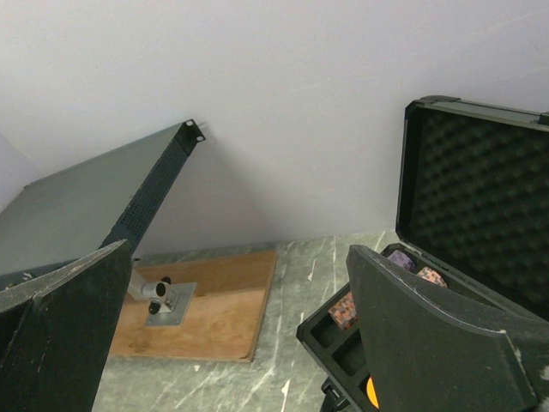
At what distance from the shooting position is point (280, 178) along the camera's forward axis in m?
0.655

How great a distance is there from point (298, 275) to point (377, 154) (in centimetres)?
25.9

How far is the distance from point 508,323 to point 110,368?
2.669ft

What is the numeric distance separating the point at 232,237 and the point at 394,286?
720 mm

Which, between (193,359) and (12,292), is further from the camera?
(193,359)

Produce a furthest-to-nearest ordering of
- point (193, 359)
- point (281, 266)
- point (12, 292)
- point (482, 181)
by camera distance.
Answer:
1. point (281, 266)
2. point (193, 359)
3. point (482, 181)
4. point (12, 292)

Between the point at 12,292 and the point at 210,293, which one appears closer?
the point at 12,292

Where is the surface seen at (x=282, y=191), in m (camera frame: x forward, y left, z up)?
(0.677, -0.013, 0.026)

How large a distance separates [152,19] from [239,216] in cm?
39.1

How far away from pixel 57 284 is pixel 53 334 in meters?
0.012

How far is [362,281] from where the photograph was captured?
132 millimetres

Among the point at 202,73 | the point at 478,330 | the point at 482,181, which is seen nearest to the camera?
the point at 478,330

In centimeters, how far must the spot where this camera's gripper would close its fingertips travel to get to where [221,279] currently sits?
62.1

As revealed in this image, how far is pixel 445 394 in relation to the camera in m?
0.076

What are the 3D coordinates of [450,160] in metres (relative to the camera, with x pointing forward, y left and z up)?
(0.479, -0.220, 0.058)

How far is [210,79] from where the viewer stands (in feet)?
1.800

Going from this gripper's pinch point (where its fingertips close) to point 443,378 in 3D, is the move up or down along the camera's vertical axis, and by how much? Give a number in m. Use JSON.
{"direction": "down", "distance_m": 0.017}

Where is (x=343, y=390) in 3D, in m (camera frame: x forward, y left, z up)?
(0.455, -0.083, -0.223)

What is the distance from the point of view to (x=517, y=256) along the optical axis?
0.441 m

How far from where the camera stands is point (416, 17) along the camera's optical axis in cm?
43.2

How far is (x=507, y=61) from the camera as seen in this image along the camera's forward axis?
44.1 centimetres

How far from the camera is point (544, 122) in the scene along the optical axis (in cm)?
35.9

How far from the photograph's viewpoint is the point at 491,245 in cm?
46.4

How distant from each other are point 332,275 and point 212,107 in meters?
0.346

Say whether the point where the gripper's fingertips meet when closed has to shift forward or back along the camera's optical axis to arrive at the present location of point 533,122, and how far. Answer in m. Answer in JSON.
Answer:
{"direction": "forward", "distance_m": 0.216}

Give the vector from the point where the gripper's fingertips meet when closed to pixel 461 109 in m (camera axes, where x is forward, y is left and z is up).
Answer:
(0.280, -0.224, 0.126)

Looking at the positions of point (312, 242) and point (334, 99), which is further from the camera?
point (312, 242)
